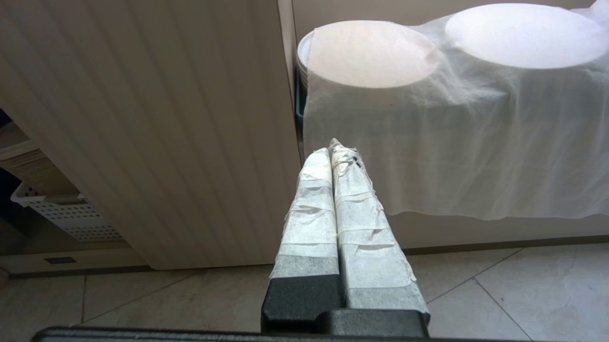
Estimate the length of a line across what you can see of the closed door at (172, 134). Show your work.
Actual size ≈ 39.8 cm
Edges: (27, 134), (295, 134)
Size in the image = 295 - 27 = 268 px
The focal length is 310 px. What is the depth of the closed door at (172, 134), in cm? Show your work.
Depth = focal length · actual size / size in the image = 310 · 39.8 / 268 = 46.0 cm
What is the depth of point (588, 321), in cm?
57.9
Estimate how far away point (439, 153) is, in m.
0.479
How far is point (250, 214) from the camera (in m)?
0.590
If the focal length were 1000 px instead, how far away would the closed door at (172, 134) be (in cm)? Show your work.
Depth = focal length · actual size / size in the image = 1000 · 39.8 / 268 = 148.5 cm
